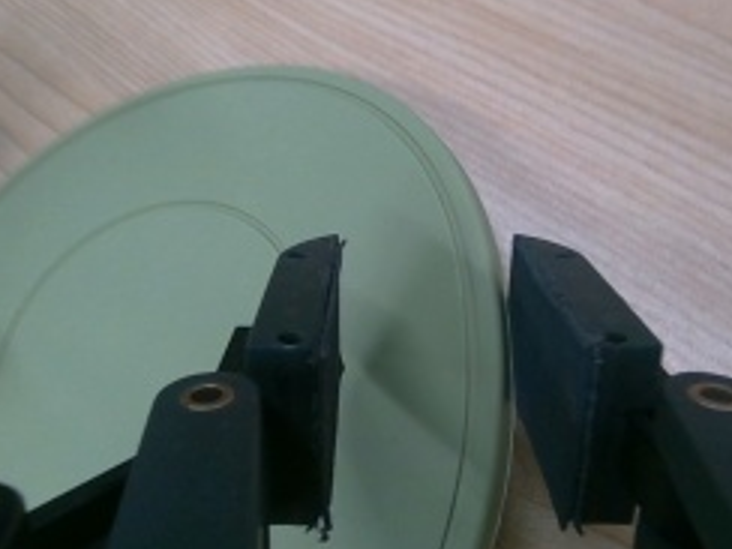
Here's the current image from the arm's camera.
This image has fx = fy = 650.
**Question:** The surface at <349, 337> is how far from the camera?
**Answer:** Roughly 4.4 in.

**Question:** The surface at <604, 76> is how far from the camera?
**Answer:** Roughly 5.7 in.

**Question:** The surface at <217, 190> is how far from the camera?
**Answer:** Roughly 5.8 in.

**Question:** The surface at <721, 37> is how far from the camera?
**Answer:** Roughly 5.4 in.

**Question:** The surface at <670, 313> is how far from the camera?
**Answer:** Roughly 4.9 in.

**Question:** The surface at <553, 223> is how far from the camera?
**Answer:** Roughly 5.4 in.

